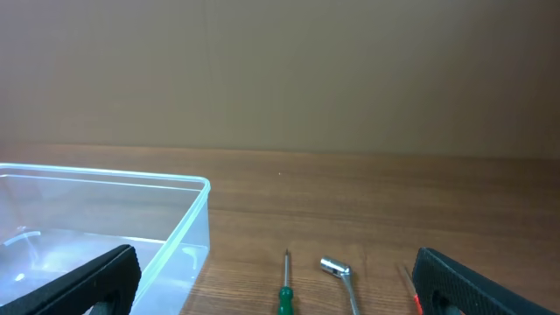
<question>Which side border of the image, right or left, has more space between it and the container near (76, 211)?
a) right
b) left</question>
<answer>a)</answer>
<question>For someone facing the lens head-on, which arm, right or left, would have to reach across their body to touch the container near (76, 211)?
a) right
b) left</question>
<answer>b)</answer>
